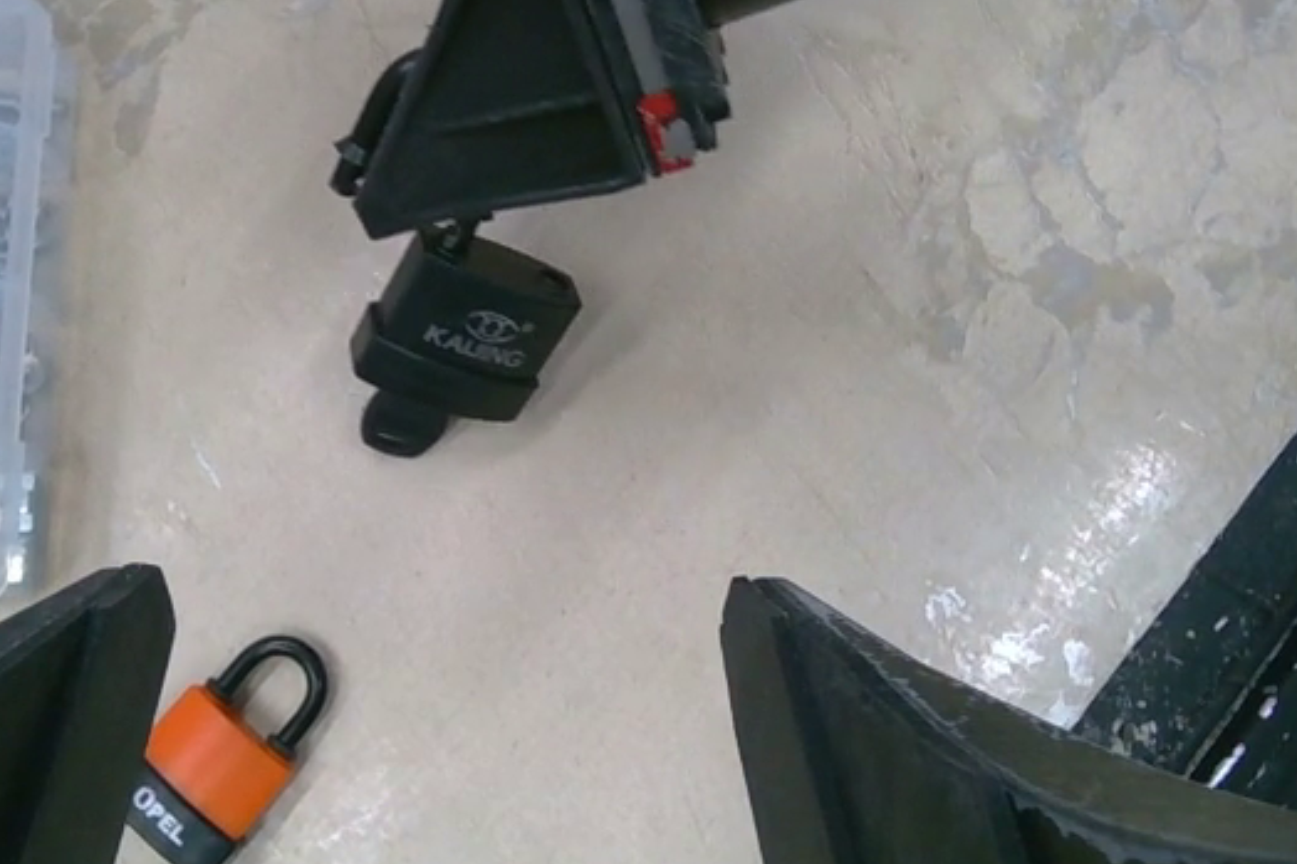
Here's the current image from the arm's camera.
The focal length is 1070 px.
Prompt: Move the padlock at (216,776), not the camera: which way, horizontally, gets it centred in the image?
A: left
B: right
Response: B

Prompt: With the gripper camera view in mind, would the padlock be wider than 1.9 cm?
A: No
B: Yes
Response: B

